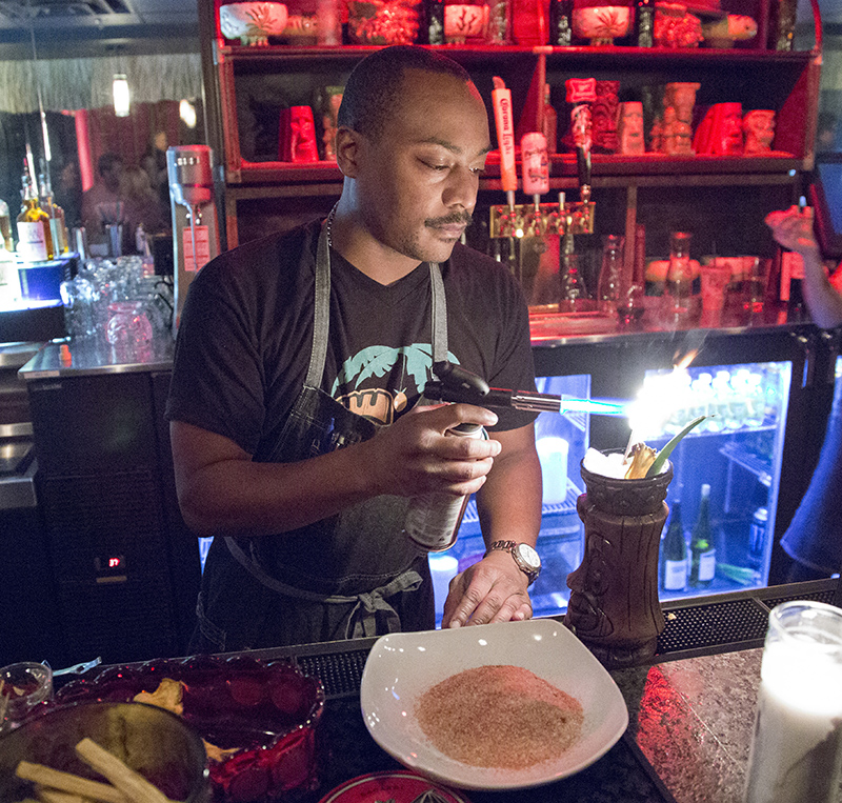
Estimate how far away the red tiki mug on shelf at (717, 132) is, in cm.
305.7
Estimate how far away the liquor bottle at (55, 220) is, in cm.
316.8
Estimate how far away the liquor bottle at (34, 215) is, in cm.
302.0
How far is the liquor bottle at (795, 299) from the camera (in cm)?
319.9
